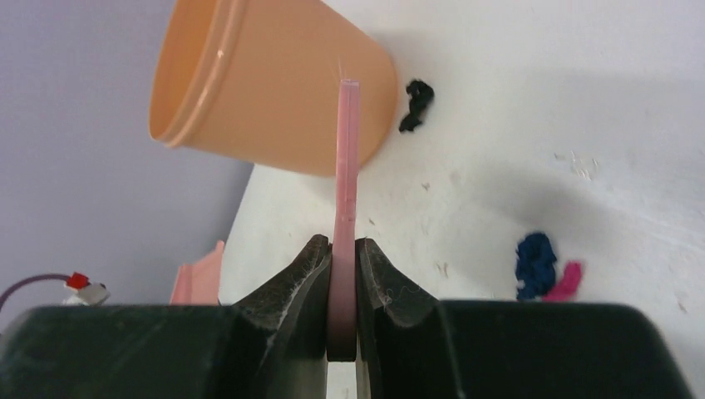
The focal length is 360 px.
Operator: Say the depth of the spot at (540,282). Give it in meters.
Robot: 0.295
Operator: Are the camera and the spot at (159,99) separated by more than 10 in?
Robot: yes
